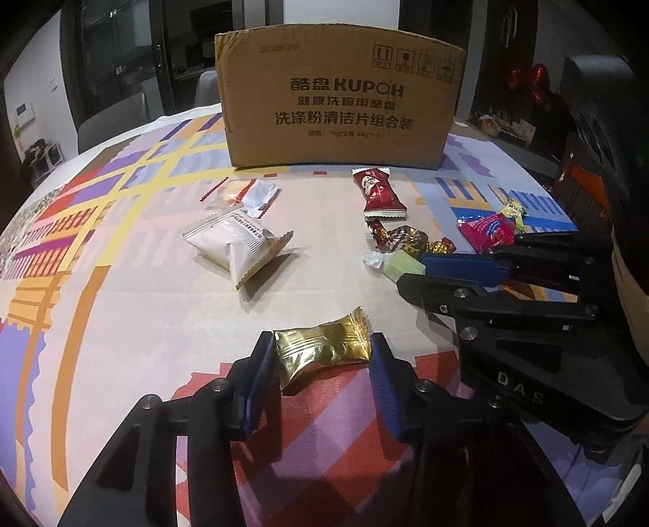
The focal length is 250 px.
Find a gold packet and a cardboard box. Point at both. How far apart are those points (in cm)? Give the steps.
Gold packet: pixel (341, 341), depth: about 11.8 cm
Cardboard box: pixel (307, 92), depth: about 17.5 cm
Gap across the image: about 19.3 cm
Depth gap = 17.5 - 11.8 = 5.7 cm
Distance = sqrt(gap across the image^2 + depth gap^2) = sqrt(19.3^2 + 5.7^2) = 20.1 cm
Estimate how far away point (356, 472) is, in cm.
8.5
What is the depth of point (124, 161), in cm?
30.9
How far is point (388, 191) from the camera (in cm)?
18.3
